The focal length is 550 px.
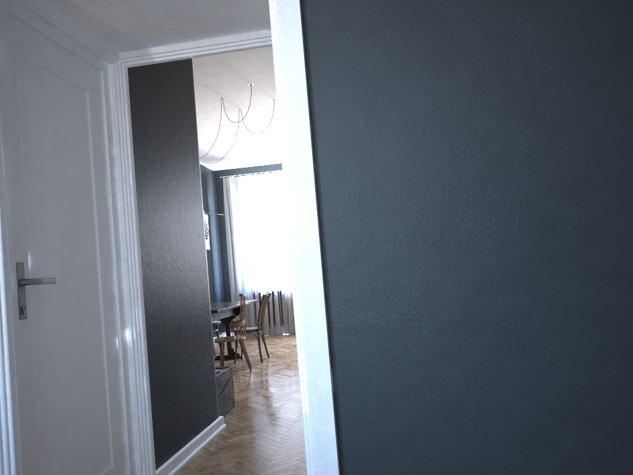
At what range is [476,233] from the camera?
5.19 feet

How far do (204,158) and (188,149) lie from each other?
17.3 feet

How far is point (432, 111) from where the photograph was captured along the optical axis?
1.61 metres

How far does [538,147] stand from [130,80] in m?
2.26

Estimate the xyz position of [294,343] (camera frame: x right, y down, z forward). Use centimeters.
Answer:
(-32, 142, 802)

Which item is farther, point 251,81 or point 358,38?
point 251,81

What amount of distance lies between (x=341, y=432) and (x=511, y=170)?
911 millimetres

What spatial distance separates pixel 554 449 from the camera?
1.53 meters

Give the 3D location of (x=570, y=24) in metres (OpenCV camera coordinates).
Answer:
(0.72, -0.63, 1.56)

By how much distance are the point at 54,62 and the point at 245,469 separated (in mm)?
2233

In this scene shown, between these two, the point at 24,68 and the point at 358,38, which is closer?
the point at 358,38

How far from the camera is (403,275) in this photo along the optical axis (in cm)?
161

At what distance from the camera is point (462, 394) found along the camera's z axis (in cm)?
158

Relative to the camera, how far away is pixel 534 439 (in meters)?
1.54

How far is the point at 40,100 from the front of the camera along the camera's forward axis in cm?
225

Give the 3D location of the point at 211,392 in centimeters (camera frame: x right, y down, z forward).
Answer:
(-72, 100, 377)

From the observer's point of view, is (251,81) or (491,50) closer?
(491,50)

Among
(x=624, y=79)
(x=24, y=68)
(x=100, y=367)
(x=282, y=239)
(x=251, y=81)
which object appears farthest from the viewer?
(x=282, y=239)

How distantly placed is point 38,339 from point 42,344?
29 millimetres

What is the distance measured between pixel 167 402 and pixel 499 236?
87.6 inches

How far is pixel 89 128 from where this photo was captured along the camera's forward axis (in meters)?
2.59

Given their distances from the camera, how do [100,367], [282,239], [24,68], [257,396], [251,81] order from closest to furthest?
1. [24,68]
2. [100,367]
3. [257,396]
4. [251,81]
5. [282,239]

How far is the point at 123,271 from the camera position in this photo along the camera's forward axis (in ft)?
8.94
